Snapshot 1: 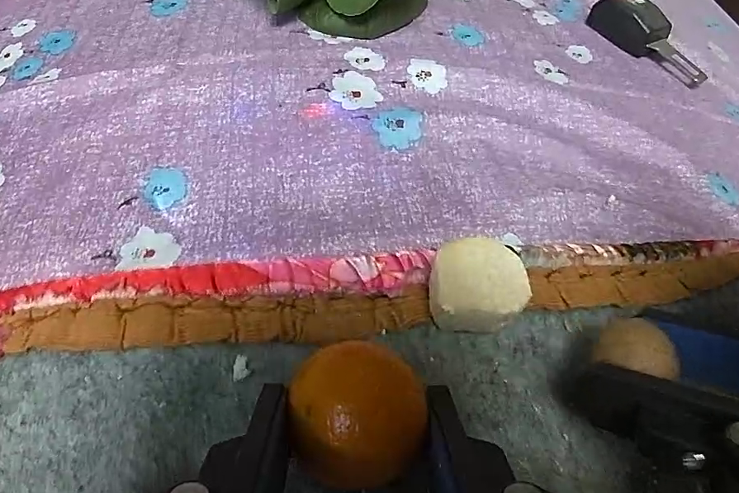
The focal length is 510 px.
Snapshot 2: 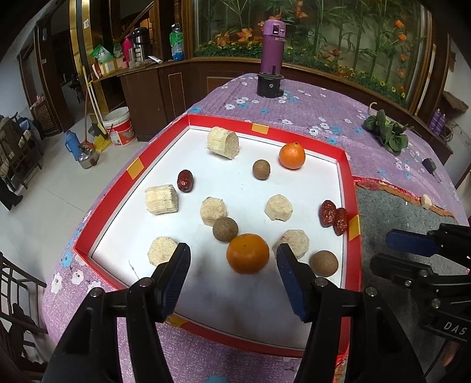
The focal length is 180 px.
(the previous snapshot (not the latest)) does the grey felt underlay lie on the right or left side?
Left
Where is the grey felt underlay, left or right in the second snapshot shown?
Right
